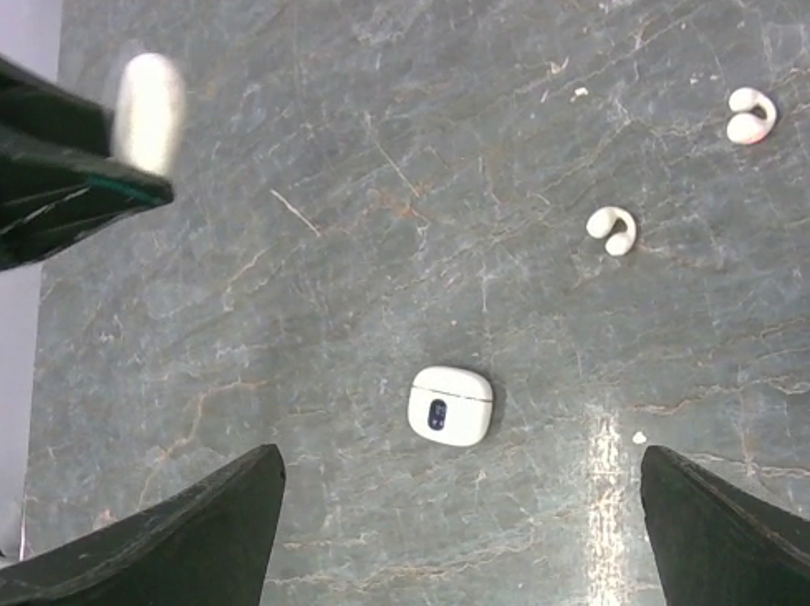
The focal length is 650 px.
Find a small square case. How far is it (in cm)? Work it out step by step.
Location: (451, 404)
Edges: (443, 444), (456, 368)
Span in the image = sqrt((456 - 443)^2 + (444 - 368)^2) = 77 px
Actual span ≈ 4.6 cm
Distance from the camera = focal length * actual span / span in the image = 650 * 4.6 / 77 = 38.8 cm
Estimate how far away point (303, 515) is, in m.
0.460
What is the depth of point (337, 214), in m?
0.468
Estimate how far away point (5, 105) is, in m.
0.291
